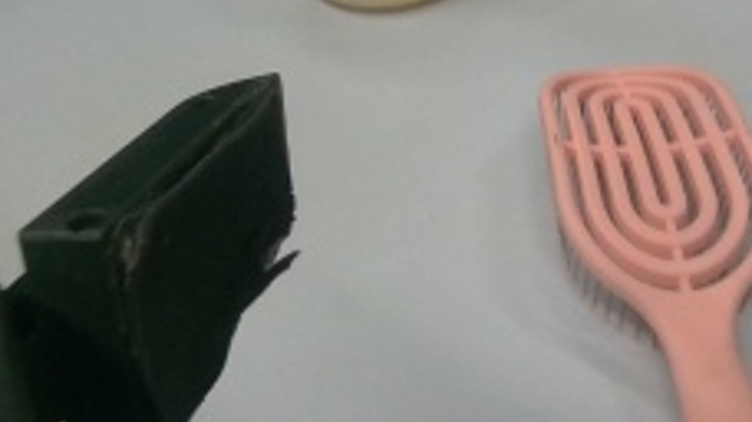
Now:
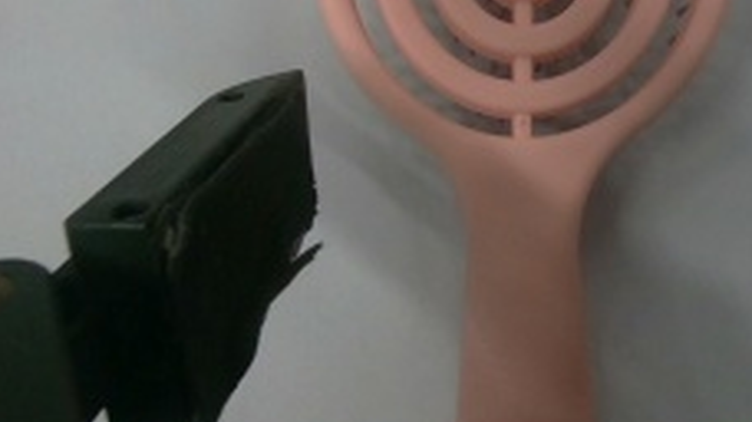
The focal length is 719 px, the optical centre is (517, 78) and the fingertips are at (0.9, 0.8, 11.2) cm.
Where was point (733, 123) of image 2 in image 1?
out of view
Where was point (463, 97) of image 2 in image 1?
[649, 269]
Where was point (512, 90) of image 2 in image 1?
[675, 264]
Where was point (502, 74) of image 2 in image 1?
[667, 257]
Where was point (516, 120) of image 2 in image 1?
[681, 280]
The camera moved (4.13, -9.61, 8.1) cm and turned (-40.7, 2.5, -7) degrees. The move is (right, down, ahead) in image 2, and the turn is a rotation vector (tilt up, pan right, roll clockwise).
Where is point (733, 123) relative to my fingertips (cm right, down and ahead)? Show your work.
Match in image 1: out of view, so can't triangulate
Estimated depth ≈ 15.3 cm
Right of the camera = (x - centre x) × depth / focal length = (733 - 517) × 15.3 / 719 = 4.6 cm
Down from the camera = (y - centre y) × depth / focal length = (123 - 78) × 15.3 / 719 = 1.0 cm
From the fingertips = (right, down, depth) - fingertips = (4.6, 1.0, 15.3) - (0.9, 0.8, 11.2) = (3.7, 0.2, 4.1) cm
Would closing now pinch that exact spot? no
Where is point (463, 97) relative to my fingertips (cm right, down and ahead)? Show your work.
Match in image 1: (649, 269)
Lens distortion: small
Without the rotation = (649, 269) rotated by (40.7, -2.5, 7) degrees = (631, -253)
Shift in y = -253 - 97 = -350 px
Pixels from centre = -253 - 78 = -331 px
Depth = (focal length × move down - pixels from centre × move ahead) / shift = (719 × (-9.61) - (-331) × 8.1) / (-350) = (-6909.59 - (-2681.1)) / (-350) = -4228.49 / (-350) = 12.1 cm
Right of the camera = (x - centre x) × depth / focal length = (463 - 517) × 12.1 / 719 = -0.9 cm
Down from the camera = (y - centre y) × depth / focal length = (97 - 78) × 12.1 / 719 = 0.3 cm
From the fingertips = (right, down, depth) - fingertips = (-0.9, 0.3, 12.1) - (0.9, 0.8, 11.2) = (-1.8, -0.5, 0.9) cm
Would closing now pinch that exact spot? maybe
